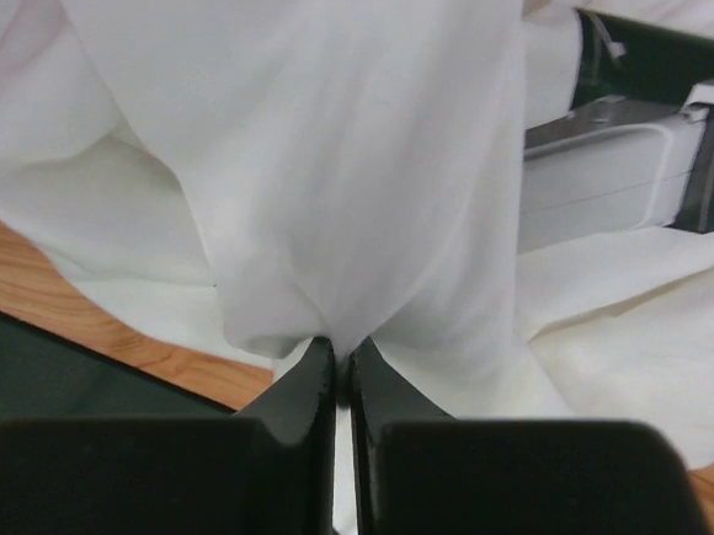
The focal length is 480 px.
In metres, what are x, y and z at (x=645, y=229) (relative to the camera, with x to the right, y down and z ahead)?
(0.083, -0.011, 0.137)

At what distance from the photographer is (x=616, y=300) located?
0.146 meters

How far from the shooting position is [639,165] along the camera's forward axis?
127 millimetres

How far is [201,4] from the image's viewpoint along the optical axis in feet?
0.343

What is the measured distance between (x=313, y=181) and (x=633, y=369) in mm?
122

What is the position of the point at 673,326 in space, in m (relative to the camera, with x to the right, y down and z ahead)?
(0.096, 0.018, 0.145)

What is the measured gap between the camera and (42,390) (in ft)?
0.603

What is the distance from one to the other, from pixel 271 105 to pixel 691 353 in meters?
0.146

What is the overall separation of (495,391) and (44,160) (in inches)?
5.50

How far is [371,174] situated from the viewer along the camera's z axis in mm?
118

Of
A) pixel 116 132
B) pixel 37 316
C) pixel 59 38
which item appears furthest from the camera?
pixel 37 316

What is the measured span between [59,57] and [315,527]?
11.3 cm

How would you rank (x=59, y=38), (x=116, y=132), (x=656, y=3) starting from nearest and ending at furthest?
(x=59, y=38) → (x=116, y=132) → (x=656, y=3)

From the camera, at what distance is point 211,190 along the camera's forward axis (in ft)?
0.422

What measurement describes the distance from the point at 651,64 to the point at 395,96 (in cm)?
6.3

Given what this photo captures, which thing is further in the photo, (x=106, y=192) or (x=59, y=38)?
(x=106, y=192)

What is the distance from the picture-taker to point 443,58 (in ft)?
0.359

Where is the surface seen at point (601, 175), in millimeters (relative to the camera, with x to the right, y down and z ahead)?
(66, -25, 129)

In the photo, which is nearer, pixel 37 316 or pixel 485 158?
pixel 485 158

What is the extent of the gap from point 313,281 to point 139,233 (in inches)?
2.01

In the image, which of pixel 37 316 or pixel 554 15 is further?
pixel 37 316

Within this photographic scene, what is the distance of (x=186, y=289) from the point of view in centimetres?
15.2

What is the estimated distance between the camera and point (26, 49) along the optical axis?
11.0cm
